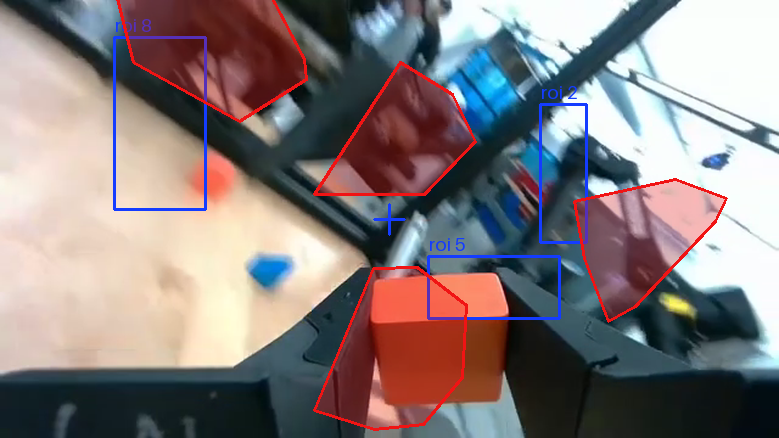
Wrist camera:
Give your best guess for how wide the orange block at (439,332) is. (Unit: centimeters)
around 3.0 centimeters

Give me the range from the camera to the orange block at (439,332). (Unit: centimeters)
around 8.4 centimeters

